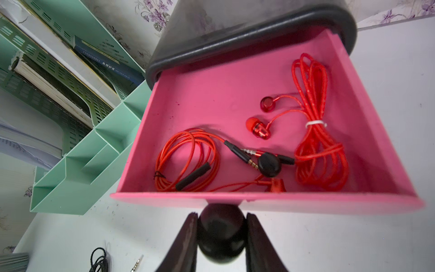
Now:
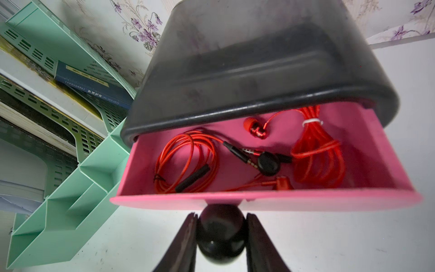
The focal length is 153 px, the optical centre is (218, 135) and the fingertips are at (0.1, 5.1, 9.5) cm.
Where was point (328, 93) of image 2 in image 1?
[307, 16]
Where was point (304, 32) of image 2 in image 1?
out of view
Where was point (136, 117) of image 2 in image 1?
[160, 54]
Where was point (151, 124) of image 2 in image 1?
[174, 57]
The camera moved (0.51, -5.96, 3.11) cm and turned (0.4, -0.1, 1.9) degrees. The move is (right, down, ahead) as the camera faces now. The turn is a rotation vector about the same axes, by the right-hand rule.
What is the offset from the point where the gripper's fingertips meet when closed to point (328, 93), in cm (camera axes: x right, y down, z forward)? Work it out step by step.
In image 1: (307, 16)
Lens distortion: small, but non-square pixels can throw off triangulation
Estimated depth ≈ 7.6 cm
Right of the camera = (x - centre x) · depth / focal length = (328 - 218) · 7.6 / 153 = 5.5 cm
Down from the camera = (y - centre y) · depth / focal length = (93 - 135) · 7.6 / 153 = -2.1 cm
From the fingertips = (right, down, depth) - fingertips = (5.5, -2.1, 7.6) - (0.1, 5.1, 9.5) = (5.4, -7.2, -1.9) cm
Between the fingers? no
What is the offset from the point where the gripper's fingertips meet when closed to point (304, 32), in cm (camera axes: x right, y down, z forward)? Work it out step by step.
In image 1: out of view, so can't triangulate
Estimated depth ≈ 9.8 cm
Right of the camera ≈ 5.5 cm
Down from the camera ≈ -6.2 cm
From the fingertips = (right, down, depth) - fingertips = (5.5, -6.2, 9.8) - (0.1, 5.1, 9.5) = (5.4, -11.3, 0.3) cm
Between the fingers? no
